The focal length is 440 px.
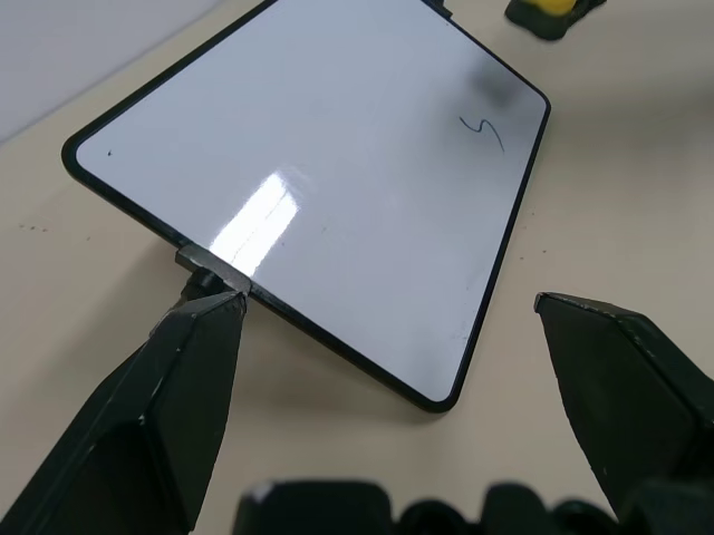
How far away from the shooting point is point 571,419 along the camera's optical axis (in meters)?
0.087

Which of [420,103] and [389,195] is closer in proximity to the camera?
[389,195]

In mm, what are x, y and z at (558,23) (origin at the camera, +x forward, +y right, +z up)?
(242, 112, 137)

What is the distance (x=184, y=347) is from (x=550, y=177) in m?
0.282

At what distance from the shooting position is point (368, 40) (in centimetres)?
28.0

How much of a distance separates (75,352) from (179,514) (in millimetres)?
233

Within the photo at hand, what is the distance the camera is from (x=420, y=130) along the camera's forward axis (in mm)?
265

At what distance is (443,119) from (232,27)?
13.4 centimetres

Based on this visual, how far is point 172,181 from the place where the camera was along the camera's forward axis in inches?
7.05

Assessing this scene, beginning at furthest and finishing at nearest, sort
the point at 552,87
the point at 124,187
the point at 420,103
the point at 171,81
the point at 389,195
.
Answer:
the point at 552,87
the point at 420,103
the point at 389,195
the point at 171,81
the point at 124,187

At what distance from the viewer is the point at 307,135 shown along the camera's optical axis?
0.222 metres

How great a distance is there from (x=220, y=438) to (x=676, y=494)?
0.234 feet

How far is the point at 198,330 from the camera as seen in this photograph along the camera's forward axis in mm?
73

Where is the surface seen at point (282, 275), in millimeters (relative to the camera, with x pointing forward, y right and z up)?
(186, -31, -3)

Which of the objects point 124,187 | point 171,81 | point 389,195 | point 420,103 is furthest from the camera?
point 420,103

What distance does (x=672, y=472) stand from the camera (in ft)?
0.202

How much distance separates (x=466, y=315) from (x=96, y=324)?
218 mm

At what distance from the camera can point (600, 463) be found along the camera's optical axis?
7.7cm

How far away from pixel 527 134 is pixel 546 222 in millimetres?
80

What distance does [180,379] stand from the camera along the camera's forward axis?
65mm

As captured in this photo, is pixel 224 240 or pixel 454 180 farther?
pixel 454 180

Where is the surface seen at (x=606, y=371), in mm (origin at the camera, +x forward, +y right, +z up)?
(76, 43, -18)

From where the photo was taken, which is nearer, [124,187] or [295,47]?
[124,187]
